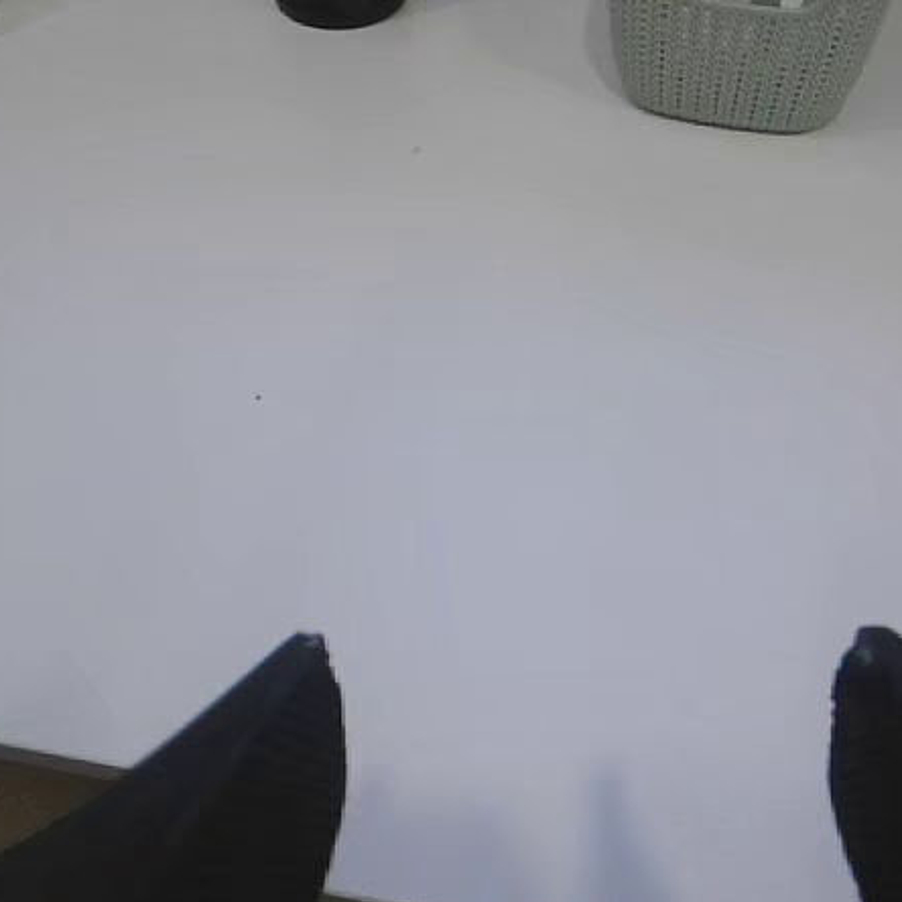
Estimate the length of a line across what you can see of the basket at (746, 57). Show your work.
Physical span ~ 13.2 cm
Edge pixels: (616, 67), (864, 67)
Apparent span = 864 - 616 = 248 px
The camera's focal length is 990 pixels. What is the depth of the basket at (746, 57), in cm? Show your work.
Depth = focal length * physical span / apparent span = 990 * 13.2 / 248 = 52.7 cm
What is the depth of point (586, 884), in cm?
30.8
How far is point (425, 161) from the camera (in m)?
0.522
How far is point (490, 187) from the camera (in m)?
0.512
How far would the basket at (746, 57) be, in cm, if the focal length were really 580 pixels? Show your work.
Depth = focal length * physical span / apparent span = 580 * 13.2 / 248 = 30.9 cm
